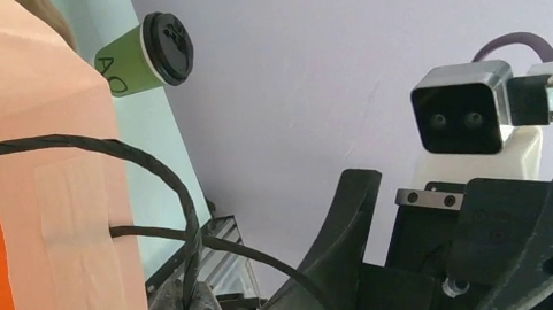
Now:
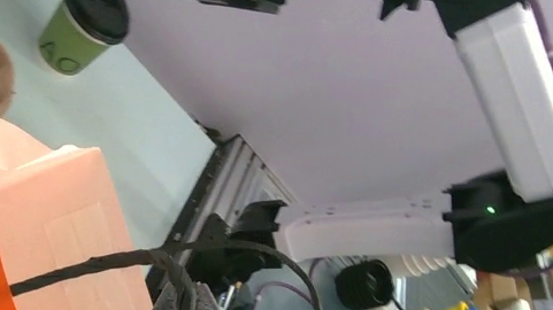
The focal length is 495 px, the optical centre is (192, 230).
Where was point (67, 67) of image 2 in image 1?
[115, 87]
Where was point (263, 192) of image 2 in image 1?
[238, 279]
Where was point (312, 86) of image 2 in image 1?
[318, 197]
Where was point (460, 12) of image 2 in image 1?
moved
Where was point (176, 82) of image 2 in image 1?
[194, 145]
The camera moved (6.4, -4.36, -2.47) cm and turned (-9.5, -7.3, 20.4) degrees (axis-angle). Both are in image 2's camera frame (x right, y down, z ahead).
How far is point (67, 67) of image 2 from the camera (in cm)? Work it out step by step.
Same point in image 1: (115, 87)
Lens distortion: small
Corrected for the turn = (115, 87) rotated by (9.5, 7.3, -20.4) degrees = (113, 25)
Disparity in x = 113 - 67 = 46 px
Pixels from centre = 113 - 192 = -79 px
Depth = (focal length × move right - pixels from centre × move ahead) / disparity = (495 × 6.4 - (-79) × (-2.47)) / 46 = (3168 - 195.13) / 46 = 2972.87 / 46 = 64.6 cm
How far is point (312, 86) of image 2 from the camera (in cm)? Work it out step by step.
Same point in image 1: (318, 197)
Lens distortion: small
Corrected for the turn = (318, 197) rotated by (9.5, 7.3, -20.4) degrees = (356, 54)
Disparity in x = 356 - 312 = 44 px
Pixels from centre = 356 - 192 = 164 px
Depth = (focal length × move right - pixels from centre × move ahead) / disparity = (495 × 6.4 - 164 × (-2.47)) / 44 = (3168 - (-405.08)) / 44 = 3573.08 / 44 = 81.2 cm
